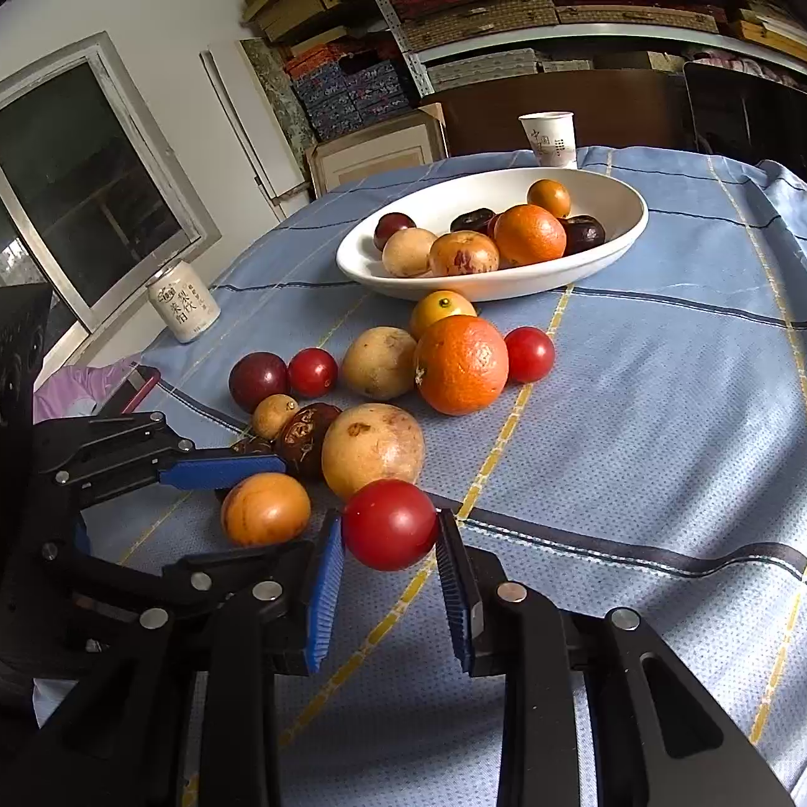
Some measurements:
The breadth of the red cherry tomato is about 2.9 centimetres.
The real-world distance between the white oval bowl at (x=606, y=249) and the paper cup at (x=550, y=140) is approximately 31.8 centimetres.
The white oval bowl lies at roughly 17.4 centimetres from the camera.
The red cherry tomato sits 10.8 centimetres from the camera.
Weighing the big orange against the drink can for camera distance, the nearer is the big orange.
The drink can at (x=182, y=302) and the red cherry tomato at (x=390, y=525) sit about 38.5 centimetres from each other.
